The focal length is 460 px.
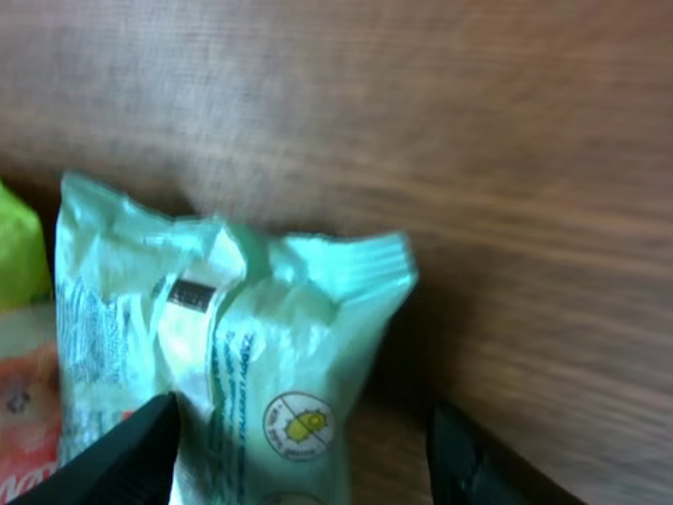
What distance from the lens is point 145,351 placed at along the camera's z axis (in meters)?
0.084

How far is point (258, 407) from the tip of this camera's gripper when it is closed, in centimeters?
2.2

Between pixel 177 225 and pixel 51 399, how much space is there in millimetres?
52

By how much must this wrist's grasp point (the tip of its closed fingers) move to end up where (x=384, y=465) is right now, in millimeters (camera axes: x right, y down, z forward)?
(19, 15, 13)

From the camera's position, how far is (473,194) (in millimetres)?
94

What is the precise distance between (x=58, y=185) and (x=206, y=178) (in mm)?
50

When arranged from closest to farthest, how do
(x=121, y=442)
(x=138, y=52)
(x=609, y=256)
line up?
1. (x=121, y=442)
2. (x=609, y=256)
3. (x=138, y=52)

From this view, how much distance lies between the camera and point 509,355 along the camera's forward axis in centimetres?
9.6

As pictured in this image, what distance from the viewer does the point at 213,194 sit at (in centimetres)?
11.1

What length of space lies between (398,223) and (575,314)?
0.126ft

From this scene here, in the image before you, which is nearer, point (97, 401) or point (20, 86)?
point (97, 401)

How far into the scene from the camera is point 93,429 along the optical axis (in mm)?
94

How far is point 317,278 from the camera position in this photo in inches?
3.25

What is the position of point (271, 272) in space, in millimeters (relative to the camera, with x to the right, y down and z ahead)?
(-12, 4, 83)

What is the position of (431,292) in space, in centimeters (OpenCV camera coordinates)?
(2.0, 0.9, 9.9)

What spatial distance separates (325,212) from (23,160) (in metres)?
0.096

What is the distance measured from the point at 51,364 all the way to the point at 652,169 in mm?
129

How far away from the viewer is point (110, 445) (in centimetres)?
6.7

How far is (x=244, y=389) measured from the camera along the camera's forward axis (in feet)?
0.248

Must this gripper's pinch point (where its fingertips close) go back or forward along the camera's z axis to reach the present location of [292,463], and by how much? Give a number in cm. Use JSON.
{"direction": "back", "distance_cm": 1.9}

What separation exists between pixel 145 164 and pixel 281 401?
75 mm

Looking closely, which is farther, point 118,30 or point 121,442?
point 118,30

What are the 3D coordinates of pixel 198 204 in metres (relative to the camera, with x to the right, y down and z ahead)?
(-0.035, -0.012, 0.113)

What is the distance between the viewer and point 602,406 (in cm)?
9.3

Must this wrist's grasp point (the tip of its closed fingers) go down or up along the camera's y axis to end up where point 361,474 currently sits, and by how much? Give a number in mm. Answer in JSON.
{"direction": "down", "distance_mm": 19}

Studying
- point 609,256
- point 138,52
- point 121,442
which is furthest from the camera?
point 138,52
